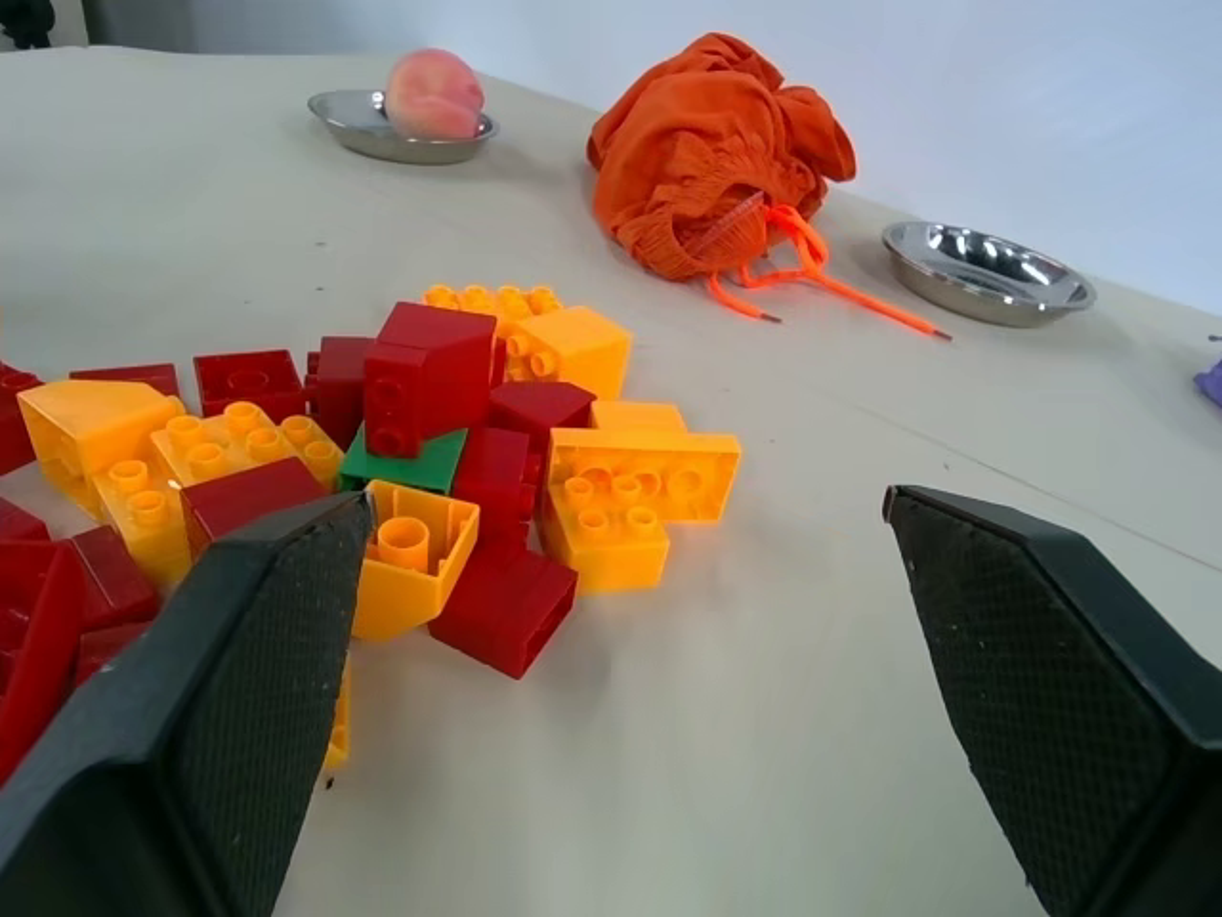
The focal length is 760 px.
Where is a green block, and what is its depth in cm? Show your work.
Location: (426, 472)
Edge pixels: (346, 458), (457, 462)
Span in pixels = sqrt((457 - 346)^2 + (462 - 458)^2) = 111 px
Real span: about 2.9 cm
Depth = focal length * real span / span in pixels = 760 * 2.9 / 111 = 19.9 cm
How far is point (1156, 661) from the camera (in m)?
0.06
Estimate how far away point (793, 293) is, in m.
0.45
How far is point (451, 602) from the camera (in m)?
0.19
